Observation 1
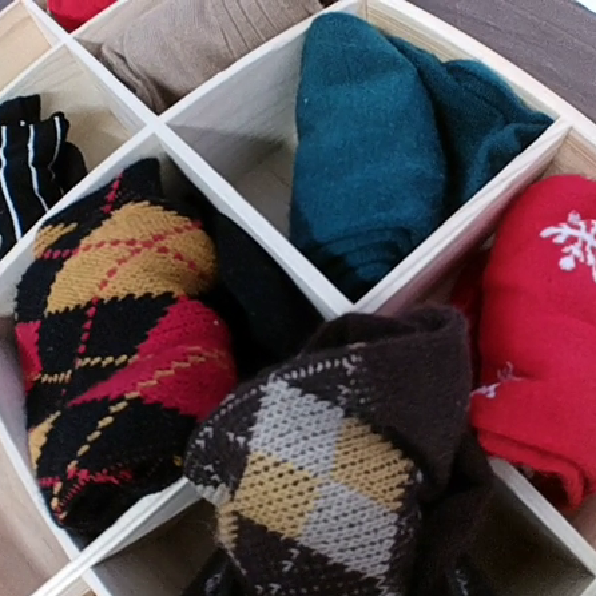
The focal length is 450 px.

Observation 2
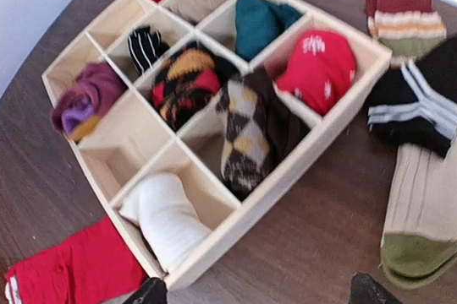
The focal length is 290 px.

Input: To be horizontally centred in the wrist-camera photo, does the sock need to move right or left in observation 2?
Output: Left.
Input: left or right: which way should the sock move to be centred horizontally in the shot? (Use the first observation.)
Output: Left.
